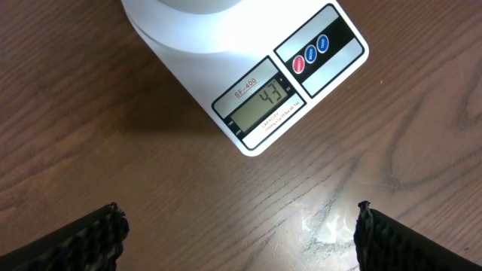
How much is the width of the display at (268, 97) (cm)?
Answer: 1.9
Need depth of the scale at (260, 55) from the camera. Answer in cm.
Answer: 21.3
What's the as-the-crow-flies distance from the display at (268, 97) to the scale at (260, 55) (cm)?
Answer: 3.7
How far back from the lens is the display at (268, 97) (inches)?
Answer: 8.5
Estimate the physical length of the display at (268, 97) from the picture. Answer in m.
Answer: 0.051
